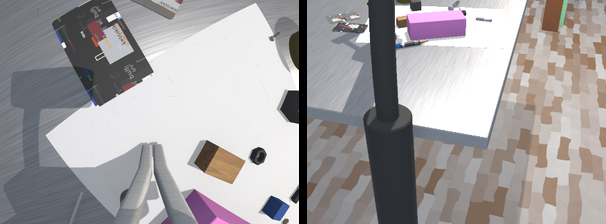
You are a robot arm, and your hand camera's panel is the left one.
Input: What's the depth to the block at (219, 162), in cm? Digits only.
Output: 13.3
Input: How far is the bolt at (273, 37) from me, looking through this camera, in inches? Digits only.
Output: 5.9
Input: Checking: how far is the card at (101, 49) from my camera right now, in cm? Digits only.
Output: 13.2
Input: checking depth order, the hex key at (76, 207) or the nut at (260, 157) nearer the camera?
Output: hex key
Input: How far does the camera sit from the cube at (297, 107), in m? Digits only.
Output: 0.140
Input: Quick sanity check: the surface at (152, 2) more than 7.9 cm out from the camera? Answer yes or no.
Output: yes
